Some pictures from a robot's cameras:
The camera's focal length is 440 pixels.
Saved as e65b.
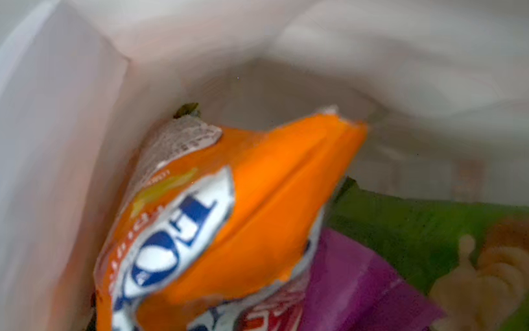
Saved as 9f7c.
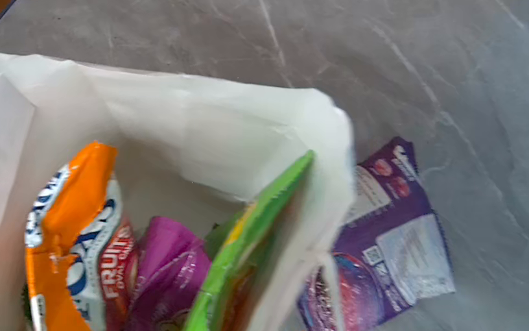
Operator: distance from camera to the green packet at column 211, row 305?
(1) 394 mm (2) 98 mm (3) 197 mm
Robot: 3
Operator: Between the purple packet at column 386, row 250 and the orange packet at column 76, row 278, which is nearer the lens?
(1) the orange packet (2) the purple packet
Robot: 1
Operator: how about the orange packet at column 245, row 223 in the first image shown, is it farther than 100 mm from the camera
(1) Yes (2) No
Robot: 2
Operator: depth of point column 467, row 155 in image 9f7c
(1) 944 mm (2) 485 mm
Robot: 2
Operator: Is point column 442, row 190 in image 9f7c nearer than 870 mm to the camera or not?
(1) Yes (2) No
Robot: 1
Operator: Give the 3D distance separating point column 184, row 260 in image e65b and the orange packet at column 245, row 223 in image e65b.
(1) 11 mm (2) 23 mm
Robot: 1
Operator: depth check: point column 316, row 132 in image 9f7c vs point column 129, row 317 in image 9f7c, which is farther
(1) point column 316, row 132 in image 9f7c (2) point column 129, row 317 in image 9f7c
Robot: 2
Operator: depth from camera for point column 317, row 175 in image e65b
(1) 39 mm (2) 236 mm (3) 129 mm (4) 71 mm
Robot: 4
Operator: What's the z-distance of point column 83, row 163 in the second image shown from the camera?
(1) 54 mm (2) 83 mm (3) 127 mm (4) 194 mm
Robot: 4
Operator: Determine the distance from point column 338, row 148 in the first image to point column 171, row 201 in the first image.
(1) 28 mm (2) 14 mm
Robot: 1
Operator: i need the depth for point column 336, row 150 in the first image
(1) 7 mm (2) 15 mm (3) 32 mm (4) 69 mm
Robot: 4
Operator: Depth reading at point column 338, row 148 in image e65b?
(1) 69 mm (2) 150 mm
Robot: 1
